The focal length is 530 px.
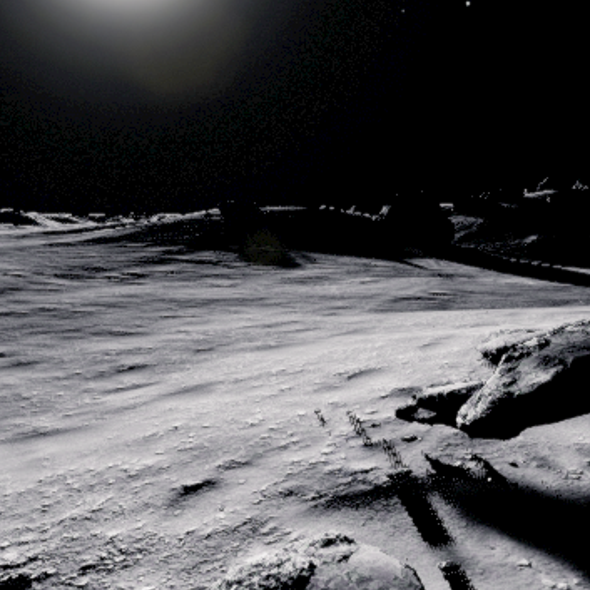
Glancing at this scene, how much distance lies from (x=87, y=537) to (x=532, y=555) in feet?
8.38

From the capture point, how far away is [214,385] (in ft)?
22.0

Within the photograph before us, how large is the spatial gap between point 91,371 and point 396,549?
6.89 metres

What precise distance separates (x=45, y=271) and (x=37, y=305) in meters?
6.10

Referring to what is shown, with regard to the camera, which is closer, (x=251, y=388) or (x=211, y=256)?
(x=251, y=388)

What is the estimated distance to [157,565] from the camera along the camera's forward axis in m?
2.79

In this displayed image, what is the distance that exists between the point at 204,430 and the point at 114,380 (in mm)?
3542

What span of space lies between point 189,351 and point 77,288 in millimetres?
9544

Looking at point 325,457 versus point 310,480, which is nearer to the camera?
point 310,480

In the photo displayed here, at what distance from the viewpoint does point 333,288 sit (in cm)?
1691

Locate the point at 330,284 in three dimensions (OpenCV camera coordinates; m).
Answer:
(1.16, -0.26, 17.78)

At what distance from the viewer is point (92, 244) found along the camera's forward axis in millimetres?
27550

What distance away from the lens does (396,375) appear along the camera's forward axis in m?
5.65

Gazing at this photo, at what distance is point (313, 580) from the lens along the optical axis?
7.33 ft

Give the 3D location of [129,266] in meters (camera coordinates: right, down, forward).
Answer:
(-6.58, -1.04, 21.49)

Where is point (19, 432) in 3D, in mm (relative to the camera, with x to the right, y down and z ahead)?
(-3121, 1569, 5965)

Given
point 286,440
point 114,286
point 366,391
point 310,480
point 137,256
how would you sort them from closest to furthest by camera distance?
point 310,480
point 286,440
point 366,391
point 114,286
point 137,256

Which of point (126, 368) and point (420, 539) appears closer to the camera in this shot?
point (420, 539)

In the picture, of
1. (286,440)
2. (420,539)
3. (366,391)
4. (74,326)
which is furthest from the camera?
(74,326)

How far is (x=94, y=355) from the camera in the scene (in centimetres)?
953

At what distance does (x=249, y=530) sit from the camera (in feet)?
9.82

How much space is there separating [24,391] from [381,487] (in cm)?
615

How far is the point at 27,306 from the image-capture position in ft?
47.0
